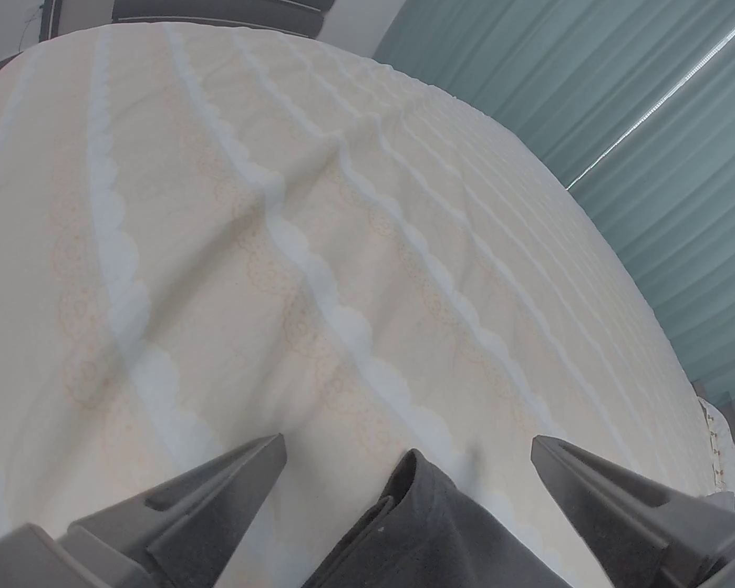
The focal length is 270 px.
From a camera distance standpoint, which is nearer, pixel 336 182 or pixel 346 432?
pixel 346 432

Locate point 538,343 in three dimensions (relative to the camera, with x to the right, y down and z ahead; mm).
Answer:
(133, 38, 184)

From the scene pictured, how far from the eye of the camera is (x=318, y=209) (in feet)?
0.50

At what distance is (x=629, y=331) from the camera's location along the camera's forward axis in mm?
355

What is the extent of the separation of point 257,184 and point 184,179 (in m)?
0.04

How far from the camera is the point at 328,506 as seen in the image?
7.8 cm

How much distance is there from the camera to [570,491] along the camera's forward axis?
0.180 feet

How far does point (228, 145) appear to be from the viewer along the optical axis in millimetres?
151

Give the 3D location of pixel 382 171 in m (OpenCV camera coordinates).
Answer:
(0.010, -0.099, 0.211)

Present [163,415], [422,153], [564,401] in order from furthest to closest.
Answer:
[422,153] > [564,401] > [163,415]

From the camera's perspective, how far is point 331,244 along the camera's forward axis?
0.471 feet

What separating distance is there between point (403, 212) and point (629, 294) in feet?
2.60

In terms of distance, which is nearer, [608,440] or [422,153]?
[608,440]

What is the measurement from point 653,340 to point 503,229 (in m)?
0.66

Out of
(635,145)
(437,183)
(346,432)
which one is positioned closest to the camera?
(346,432)

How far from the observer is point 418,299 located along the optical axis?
150 mm

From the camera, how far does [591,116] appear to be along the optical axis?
3.021 ft

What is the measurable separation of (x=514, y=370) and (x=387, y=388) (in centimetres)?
9.5

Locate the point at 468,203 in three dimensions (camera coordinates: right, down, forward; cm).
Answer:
(10.0, -9.4, 25.9)

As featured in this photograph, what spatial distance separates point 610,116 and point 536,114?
1.261ft

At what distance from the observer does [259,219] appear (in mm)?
131

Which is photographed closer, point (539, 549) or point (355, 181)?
point (539, 549)

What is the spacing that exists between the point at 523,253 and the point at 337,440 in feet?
0.87
